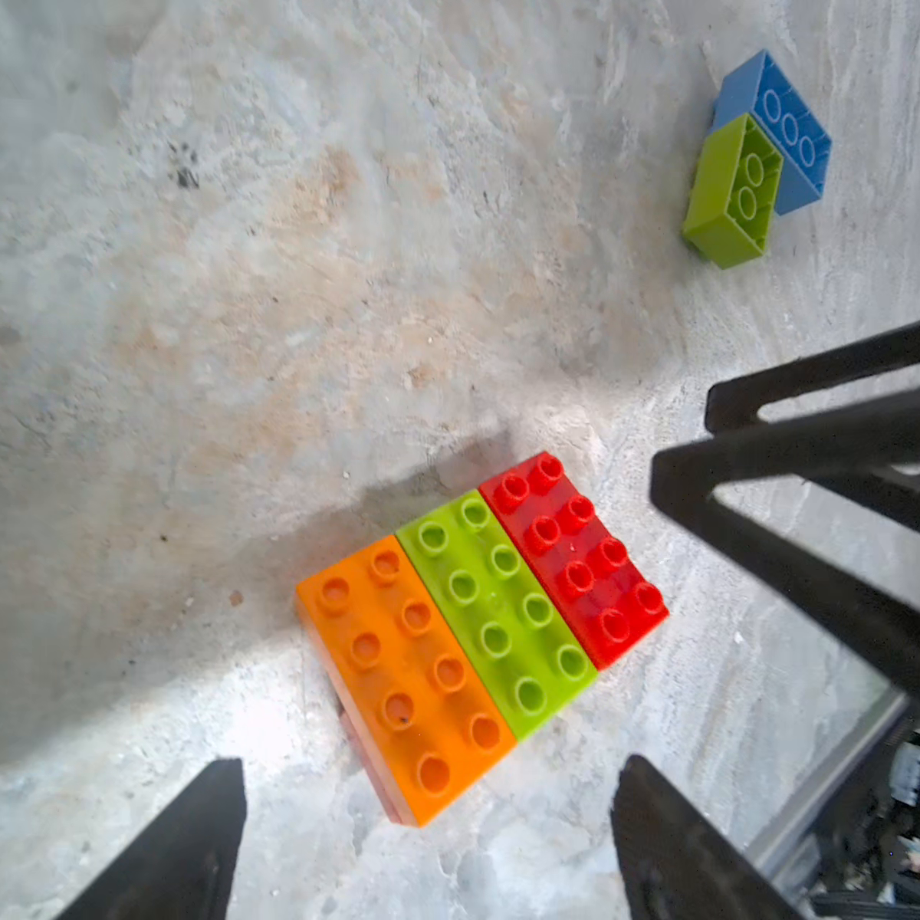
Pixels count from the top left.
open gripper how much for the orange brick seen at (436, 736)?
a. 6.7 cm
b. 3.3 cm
b.
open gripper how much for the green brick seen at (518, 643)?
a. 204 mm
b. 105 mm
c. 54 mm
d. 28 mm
d.
